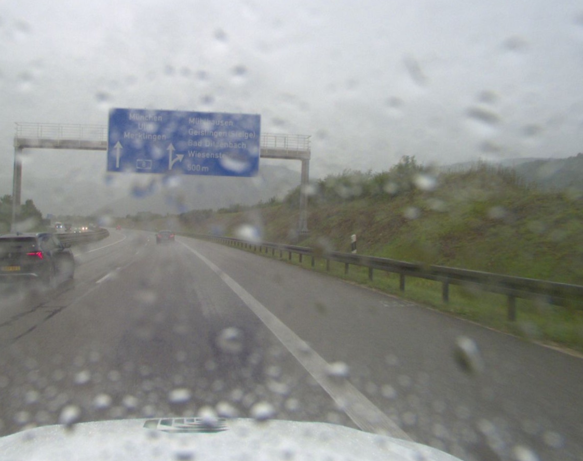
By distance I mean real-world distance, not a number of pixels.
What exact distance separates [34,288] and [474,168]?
2498 centimetres

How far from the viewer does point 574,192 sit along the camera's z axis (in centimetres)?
1818

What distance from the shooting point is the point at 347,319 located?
861cm

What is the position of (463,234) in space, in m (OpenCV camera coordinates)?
(5.91, 0.11, 20.33)

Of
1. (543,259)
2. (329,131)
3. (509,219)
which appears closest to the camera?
(543,259)

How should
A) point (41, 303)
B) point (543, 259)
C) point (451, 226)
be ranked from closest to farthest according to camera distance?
point (41, 303), point (543, 259), point (451, 226)

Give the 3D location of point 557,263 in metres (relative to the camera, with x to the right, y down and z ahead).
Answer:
(6.20, 0.78, 14.15)

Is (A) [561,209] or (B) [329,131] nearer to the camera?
(A) [561,209]

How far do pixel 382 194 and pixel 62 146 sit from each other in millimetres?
22669

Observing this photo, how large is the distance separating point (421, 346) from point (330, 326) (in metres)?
1.57

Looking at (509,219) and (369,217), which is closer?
(509,219)

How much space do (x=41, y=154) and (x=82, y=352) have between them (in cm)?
3049

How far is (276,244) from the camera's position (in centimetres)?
3695

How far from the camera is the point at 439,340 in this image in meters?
7.23

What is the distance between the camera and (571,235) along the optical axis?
15129 millimetres

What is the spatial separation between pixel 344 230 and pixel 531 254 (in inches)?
728

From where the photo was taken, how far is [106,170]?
33859mm

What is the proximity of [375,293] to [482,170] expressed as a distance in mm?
20477

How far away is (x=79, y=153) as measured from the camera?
108 feet

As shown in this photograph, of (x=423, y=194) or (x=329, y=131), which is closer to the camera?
(x=423, y=194)

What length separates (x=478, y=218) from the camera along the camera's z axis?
68.8ft

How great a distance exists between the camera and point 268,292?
121ft

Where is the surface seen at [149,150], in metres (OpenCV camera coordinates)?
(-10.31, -5.63, 34.63)
